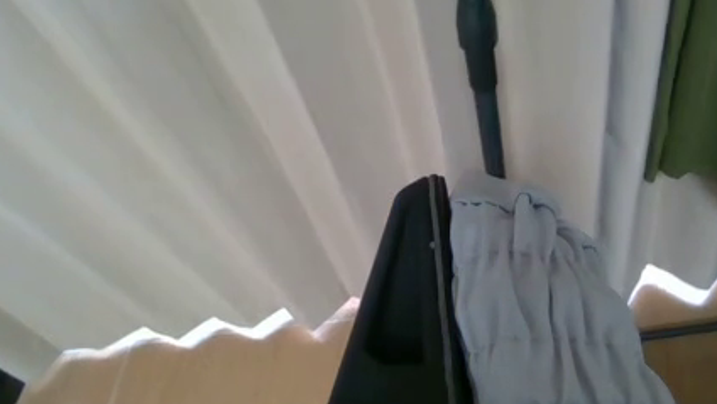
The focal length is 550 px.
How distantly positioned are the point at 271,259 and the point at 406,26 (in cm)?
59.4

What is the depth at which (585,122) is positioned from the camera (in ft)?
2.631

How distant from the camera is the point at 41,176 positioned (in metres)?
0.950

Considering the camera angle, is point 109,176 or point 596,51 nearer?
point 596,51

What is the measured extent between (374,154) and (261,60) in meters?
0.237

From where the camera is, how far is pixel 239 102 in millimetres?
820

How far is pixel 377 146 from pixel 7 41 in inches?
20.02

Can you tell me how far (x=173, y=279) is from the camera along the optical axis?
120.2 centimetres

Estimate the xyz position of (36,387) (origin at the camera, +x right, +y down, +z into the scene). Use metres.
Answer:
(-0.847, 0.495, 1.516)

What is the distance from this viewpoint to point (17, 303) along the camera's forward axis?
1.314m

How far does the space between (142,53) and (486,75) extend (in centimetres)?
45.7

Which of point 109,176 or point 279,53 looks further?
point 109,176

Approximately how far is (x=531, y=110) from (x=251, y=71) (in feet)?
1.333

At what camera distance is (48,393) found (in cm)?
149.2

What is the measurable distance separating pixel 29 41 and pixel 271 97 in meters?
0.306

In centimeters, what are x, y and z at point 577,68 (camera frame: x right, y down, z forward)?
(30.2, -18.4, 73.4)

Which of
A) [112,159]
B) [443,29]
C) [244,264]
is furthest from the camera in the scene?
[244,264]

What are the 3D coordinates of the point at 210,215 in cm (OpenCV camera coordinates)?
(-26.2, 2.5, 102.0)

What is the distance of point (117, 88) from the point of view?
2.620 ft

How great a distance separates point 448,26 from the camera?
2.228 feet

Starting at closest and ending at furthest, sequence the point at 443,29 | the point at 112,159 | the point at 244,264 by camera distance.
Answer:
the point at 443,29, the point at 112,159, the point at 244,264

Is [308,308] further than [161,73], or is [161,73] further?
[308,308]

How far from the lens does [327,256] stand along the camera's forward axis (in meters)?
1.128
